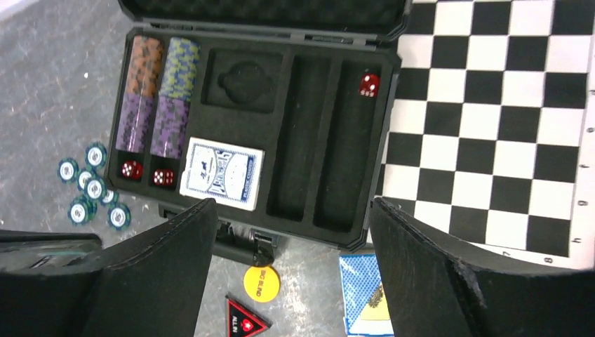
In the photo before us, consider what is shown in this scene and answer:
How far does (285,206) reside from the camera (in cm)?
34.1

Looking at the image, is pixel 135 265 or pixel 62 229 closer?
pixel 135 265

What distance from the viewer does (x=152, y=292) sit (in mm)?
82

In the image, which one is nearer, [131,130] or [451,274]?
[451,274]

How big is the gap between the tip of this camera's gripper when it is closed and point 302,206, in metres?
0.188

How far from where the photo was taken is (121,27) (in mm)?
445

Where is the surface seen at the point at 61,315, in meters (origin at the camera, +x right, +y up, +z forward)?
(-0.043, -0.026, 0.054)

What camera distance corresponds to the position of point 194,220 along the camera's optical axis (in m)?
0.115

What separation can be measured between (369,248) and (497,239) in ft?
0.438

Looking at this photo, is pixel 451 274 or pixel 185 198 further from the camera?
pixel 185 198

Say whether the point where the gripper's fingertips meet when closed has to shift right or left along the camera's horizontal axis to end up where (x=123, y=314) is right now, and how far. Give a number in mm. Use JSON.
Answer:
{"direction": "left", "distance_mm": 38}

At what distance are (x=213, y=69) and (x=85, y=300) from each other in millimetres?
340

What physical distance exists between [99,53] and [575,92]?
0.606 metres

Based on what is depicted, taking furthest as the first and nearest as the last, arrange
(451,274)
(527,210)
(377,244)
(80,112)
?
1. (80,112)
2. (527,210)
3. (377,244)
4. (451,274)

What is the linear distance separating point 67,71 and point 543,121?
2.106 feet

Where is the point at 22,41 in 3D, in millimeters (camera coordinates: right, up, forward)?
(-446, 209, 493)

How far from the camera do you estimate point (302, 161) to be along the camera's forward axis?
33.4cm

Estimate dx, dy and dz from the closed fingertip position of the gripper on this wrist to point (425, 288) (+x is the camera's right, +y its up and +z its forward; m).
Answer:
(0.038, -0.017, -0.064)

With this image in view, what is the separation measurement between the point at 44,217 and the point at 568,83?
2.353ft

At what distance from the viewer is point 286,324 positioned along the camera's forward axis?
0.377 m

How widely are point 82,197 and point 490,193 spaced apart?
54.4 cm

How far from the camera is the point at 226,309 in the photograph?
0.397 m

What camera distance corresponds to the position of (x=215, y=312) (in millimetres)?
401

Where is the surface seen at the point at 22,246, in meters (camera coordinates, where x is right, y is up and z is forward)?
(-0.210, -0.059, 0.231)

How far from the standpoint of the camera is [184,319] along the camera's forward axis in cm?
10.5

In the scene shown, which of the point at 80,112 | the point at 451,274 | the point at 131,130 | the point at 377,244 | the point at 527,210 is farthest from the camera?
the point at 80,112

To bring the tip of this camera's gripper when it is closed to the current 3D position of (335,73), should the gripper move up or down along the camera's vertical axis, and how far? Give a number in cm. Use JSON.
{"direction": "up", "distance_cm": 11.6}
